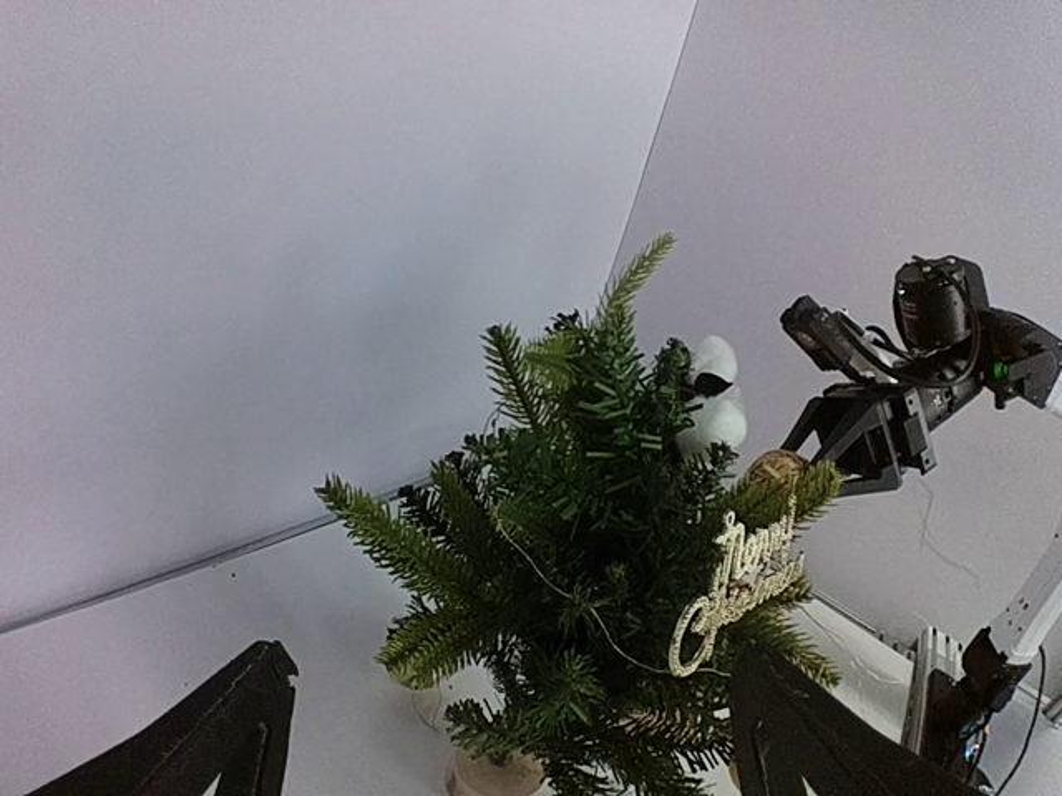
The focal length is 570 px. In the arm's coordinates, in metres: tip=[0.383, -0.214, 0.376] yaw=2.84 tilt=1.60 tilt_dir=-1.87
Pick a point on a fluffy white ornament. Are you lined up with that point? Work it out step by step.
Fluffy white ornament: at (717, 407)
Going straight down, the gripper lands: below the image
Gap right in the image ≈ 0.090 m
Gap up in the image ≈ 0.152 m
Image right, in the arm's axes = (cos(yaw), sin(yaw)) = (cos(2.84), sin(2.84)) = (-0.955, 0.297)
Image up, in the arm's axes = (-sin(yaw), cos(yaw)) = (-0.297, -0.955)
Move = gap right × image right + gap up × image up = 0.090 × (-0.955, 0.297) + 0.152 × (-0.297, -0.955) = (-0.131, -0.118) m
New position = tip + move = (0.383, -0.214) + (-0.131, -0.118) = (0.252, -0.332) m
Length of the move = √((-0.131)² + (-0.118)²) = 0.176 m
Lined up (within 0.02 m)? 0.176 ≥ 0.02, so no
